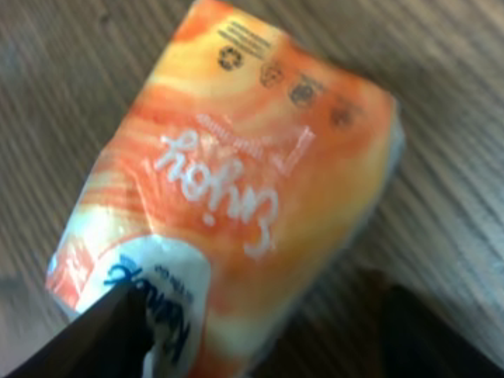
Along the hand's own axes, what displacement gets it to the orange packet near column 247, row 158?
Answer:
0.5 cm to the left, 3.1 cm up and 0.8 cm forward
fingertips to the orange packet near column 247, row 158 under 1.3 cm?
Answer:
nope
